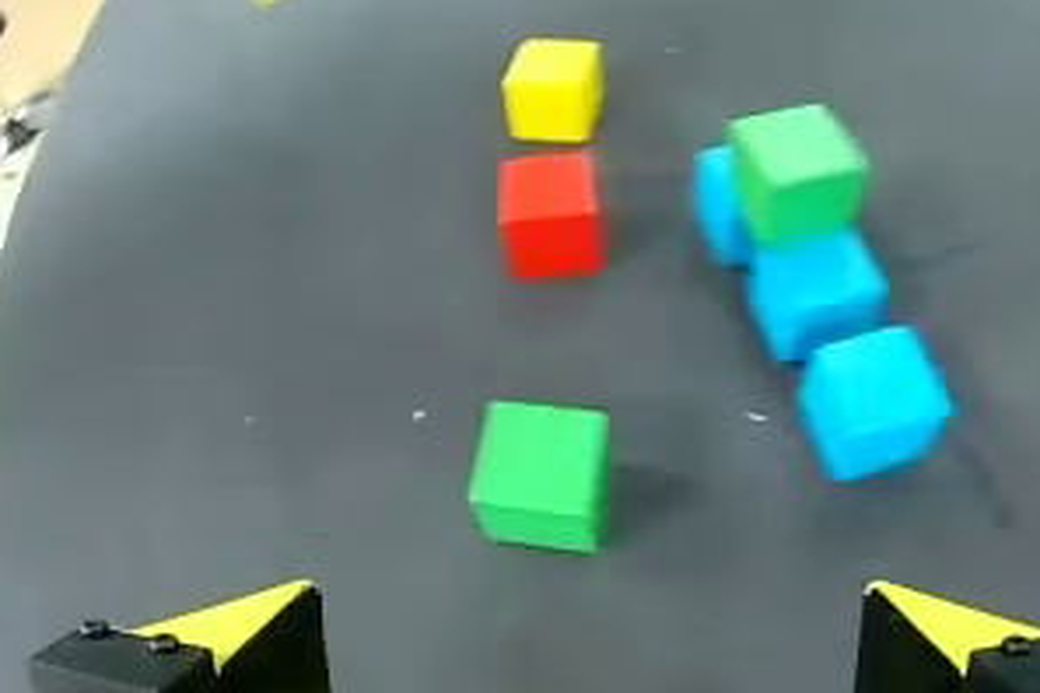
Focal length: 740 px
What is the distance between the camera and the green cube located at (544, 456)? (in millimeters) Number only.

184

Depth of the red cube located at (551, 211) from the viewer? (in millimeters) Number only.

234

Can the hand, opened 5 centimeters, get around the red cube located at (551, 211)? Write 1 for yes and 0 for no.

1

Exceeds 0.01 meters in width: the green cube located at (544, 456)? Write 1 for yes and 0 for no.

1

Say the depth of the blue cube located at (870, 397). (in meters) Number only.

0.19

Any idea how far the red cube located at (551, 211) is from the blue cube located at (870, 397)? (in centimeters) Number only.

11

